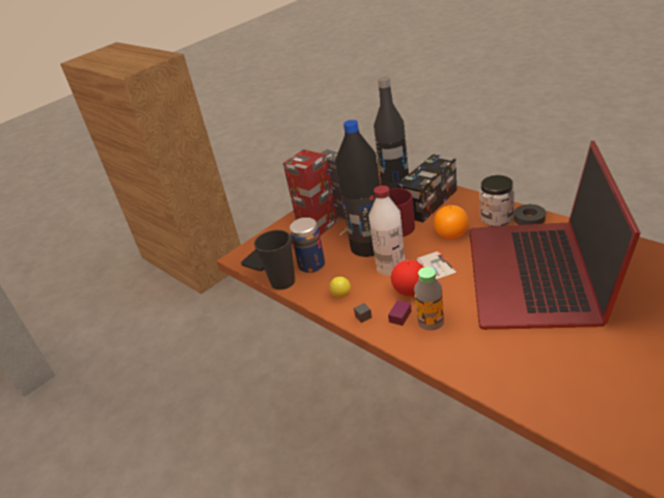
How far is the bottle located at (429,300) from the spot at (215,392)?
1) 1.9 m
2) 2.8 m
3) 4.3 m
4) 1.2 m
4
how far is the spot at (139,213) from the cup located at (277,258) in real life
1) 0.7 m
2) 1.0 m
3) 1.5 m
3
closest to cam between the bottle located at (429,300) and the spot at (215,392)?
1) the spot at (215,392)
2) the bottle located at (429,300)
2
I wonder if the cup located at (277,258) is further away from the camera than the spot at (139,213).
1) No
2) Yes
1
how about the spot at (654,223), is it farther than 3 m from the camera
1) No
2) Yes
1
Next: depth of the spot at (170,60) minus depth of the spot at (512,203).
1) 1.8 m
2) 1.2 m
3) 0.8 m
3
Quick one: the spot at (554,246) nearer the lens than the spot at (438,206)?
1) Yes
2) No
1
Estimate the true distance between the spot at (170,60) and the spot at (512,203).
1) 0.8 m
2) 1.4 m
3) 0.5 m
2
